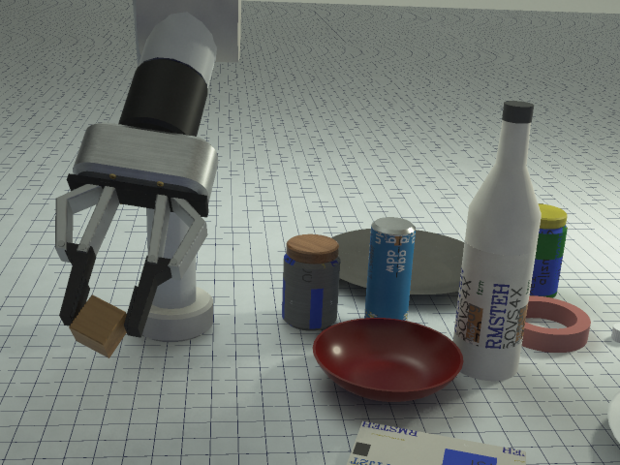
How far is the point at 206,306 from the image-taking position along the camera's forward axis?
0.969 meters

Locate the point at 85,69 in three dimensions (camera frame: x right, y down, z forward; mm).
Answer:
(-715, -521, 2606)

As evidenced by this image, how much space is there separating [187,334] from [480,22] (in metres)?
3.871

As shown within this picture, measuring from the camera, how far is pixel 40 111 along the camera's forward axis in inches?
79.68

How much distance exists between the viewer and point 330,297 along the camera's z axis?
3.228 ft

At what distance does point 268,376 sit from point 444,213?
0.634m

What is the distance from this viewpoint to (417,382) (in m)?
0.885

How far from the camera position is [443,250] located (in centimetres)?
123.2

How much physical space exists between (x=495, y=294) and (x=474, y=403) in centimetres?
11.7

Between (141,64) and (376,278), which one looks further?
(376,278)

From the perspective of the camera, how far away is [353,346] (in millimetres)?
934

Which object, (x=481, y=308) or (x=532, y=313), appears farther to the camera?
(x=532, y=313)

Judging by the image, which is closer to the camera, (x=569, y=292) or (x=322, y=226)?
(x=569, y=292)

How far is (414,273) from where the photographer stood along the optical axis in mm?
1163

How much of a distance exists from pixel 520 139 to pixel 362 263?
16.22 inches

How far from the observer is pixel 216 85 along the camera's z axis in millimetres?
2441

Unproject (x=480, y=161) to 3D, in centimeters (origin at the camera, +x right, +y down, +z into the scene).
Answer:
(36.9, -15.4, 176.4)

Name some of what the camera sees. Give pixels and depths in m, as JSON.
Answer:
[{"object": "bottle", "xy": [499, 257], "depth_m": 0.851}, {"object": "jar", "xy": [310, 282], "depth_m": 0.966}]
